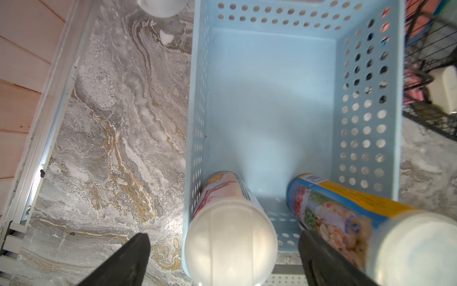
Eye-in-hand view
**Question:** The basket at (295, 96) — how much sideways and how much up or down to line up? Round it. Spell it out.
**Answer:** right by eleven centimetres; up by four centimetres

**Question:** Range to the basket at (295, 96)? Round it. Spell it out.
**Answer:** twenty-four centimetres

